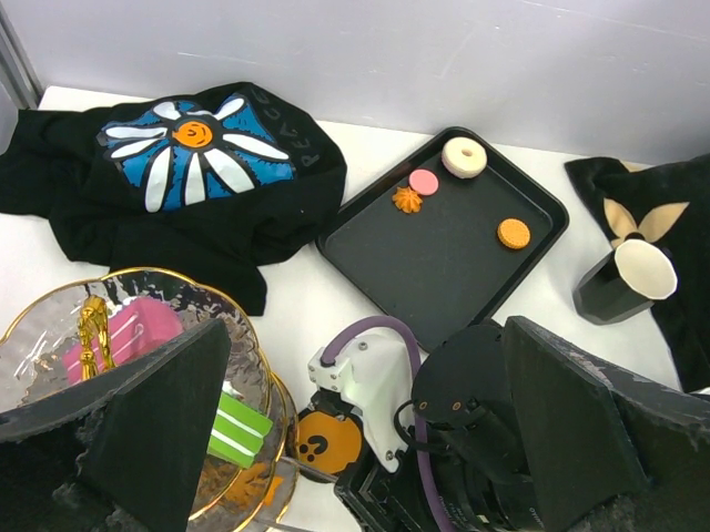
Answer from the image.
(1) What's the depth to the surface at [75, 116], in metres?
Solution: 0.607 metres
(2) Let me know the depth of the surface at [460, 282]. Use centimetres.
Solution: 64.3 centimetres
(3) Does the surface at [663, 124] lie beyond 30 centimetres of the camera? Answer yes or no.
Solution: Yes
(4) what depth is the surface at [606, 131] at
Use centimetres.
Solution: 76.1 centimetres
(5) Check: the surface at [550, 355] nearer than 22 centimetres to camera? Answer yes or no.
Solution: Yes
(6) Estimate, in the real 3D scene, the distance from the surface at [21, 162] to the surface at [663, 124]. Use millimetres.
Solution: 921 millimetres
